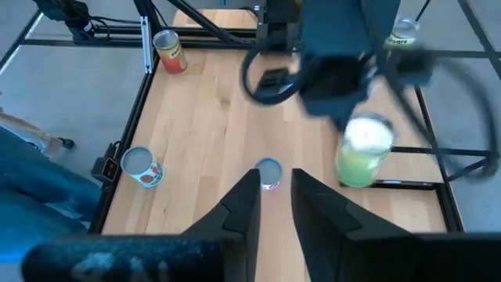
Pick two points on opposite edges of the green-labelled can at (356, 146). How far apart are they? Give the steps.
Physical size ~ 5.7 cm
Edges: (341, 138), (383, 160)
Apparent size = sqrt((383 - 341)**2 + (160 - 138)**2) = 47 px
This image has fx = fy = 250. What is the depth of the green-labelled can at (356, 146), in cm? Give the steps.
Depth = focal length * physical size / apparent size = 250 * 5.7 / 47 = 30.3 cm
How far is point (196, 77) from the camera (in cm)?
73.9
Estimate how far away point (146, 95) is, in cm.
71.4
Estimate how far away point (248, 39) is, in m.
0.779
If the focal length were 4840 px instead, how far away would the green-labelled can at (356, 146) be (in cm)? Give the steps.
Depth = focal length * physical size / apparent size = 4840 * 5.7 / 47 = 587.0 cm
